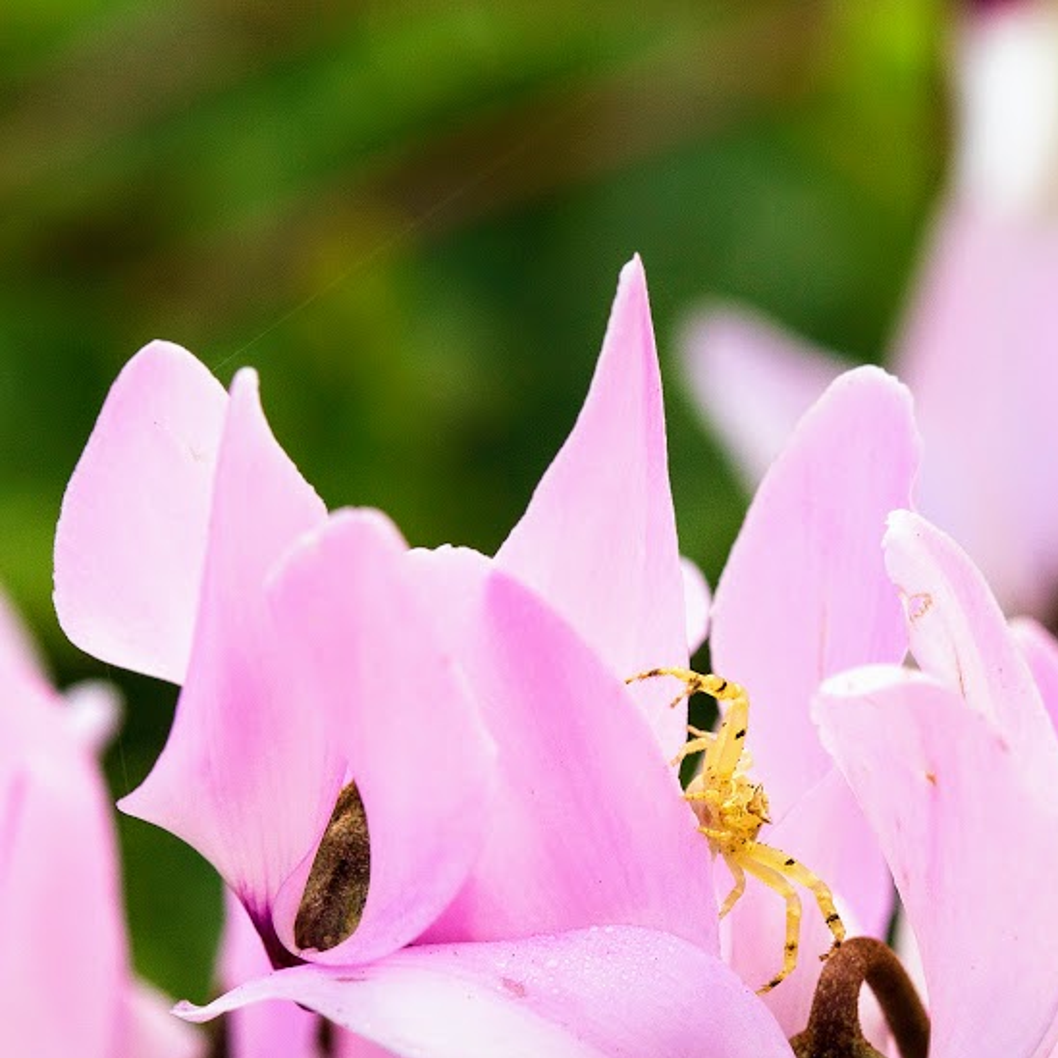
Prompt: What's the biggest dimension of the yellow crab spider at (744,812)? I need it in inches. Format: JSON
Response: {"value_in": 0.4}

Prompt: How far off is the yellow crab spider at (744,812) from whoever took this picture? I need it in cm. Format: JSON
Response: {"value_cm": 12.9}

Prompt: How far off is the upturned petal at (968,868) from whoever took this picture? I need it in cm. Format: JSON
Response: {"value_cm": 12.4}

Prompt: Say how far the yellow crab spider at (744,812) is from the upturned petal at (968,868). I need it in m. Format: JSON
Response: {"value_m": 0.009}

